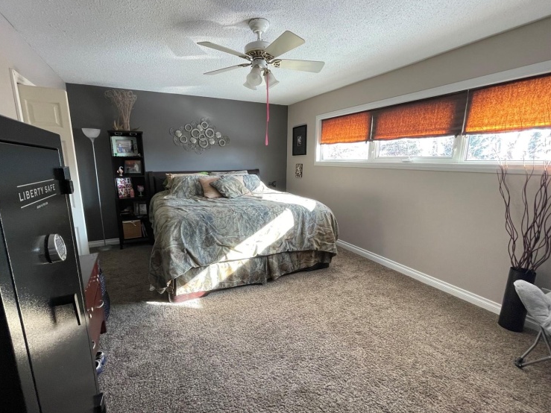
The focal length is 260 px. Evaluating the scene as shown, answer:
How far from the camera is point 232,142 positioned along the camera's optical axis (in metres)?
4.40

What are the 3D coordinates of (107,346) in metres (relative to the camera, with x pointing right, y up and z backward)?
(-1.15, -0.95, -1.69)

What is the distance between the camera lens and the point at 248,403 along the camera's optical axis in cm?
136

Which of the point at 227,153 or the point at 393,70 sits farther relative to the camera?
the point at 227,153

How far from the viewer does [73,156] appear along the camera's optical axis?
7.35 feet

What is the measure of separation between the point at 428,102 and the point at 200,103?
3.13 m

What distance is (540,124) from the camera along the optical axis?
1998 mm

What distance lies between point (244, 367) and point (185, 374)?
14.0 inches

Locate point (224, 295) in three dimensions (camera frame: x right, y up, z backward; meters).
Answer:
(-0.50, -0.85, -2.42)

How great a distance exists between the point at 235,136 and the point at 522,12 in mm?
3505

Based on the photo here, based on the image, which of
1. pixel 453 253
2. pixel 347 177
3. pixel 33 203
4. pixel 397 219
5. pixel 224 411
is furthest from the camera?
pixel 347 177

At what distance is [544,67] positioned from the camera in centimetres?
193

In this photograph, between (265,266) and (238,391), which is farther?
(265,266)

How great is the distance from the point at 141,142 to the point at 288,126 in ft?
8.51

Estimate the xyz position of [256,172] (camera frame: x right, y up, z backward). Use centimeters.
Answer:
(-36, 61, -461)

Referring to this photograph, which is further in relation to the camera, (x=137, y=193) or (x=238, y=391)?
(x=137, y=193)

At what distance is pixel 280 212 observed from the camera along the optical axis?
8.78ft

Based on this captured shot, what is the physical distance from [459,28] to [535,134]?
995mm

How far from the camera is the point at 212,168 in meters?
4.31

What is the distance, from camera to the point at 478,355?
5.83 feet

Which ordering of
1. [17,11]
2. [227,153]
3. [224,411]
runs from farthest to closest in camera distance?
[227,153], [17,11], [224,411]

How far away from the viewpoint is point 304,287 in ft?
8.60

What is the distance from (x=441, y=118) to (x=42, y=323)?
10.3ft
